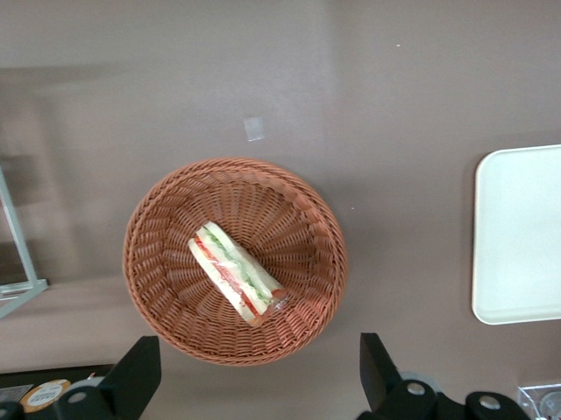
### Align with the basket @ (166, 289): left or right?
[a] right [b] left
[b] left

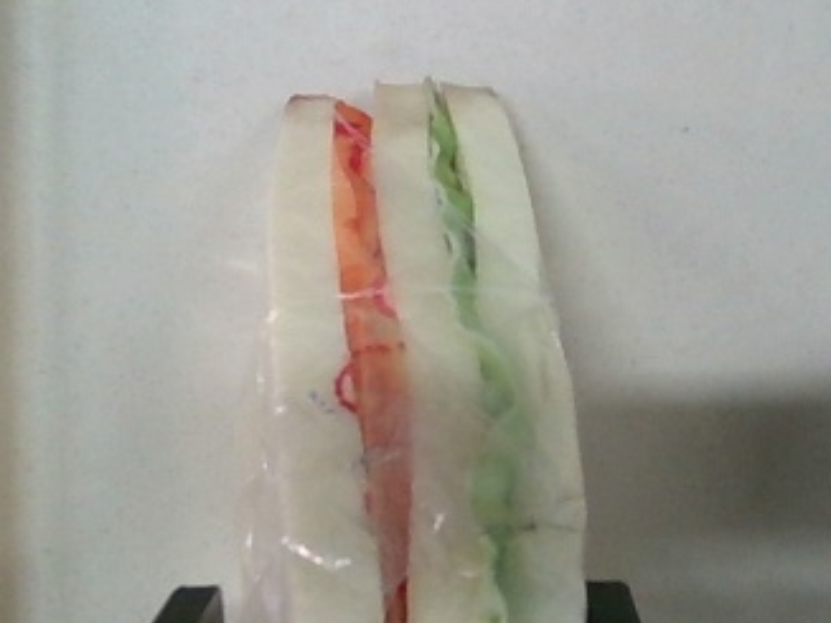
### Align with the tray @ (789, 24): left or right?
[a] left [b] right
[b] right

